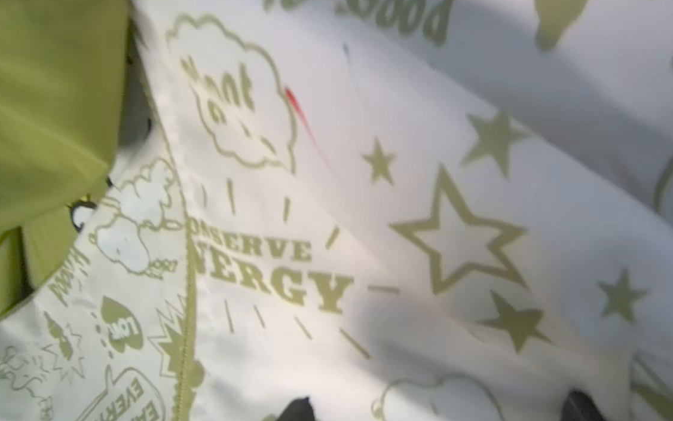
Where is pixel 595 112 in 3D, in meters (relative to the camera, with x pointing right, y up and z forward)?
(0.047, 0.017, 0.064)

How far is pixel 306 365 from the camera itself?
12.8 centimetres

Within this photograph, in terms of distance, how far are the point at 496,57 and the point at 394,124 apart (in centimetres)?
2.3

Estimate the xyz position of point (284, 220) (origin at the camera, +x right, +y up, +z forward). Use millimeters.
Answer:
(-13, -2, 119)

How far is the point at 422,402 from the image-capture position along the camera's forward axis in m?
0.105

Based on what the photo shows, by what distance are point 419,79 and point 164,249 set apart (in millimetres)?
125

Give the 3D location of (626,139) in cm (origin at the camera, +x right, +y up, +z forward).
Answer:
(5.2, 1.2, 6.2)

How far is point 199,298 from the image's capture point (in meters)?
0.147

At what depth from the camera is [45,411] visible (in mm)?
245

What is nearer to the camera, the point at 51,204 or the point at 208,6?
the point at 208,6

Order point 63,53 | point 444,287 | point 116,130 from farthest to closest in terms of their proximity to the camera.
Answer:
point 116,130 > point 63,53 > point 444,287

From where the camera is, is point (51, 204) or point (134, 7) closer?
point (134, 7)

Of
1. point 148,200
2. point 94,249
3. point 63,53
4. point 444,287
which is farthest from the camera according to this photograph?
point 94,249

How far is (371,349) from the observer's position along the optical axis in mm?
111

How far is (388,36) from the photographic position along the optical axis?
0.079m

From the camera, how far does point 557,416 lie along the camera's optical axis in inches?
3.30

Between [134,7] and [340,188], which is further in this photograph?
[134,7]

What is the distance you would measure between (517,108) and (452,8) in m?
0.022

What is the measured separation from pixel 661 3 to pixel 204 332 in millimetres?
149

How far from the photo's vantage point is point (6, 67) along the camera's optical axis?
117 millimetres

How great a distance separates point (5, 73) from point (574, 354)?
0.475ft

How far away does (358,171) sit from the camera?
3.55 inches

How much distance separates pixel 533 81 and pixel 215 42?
0.242ft
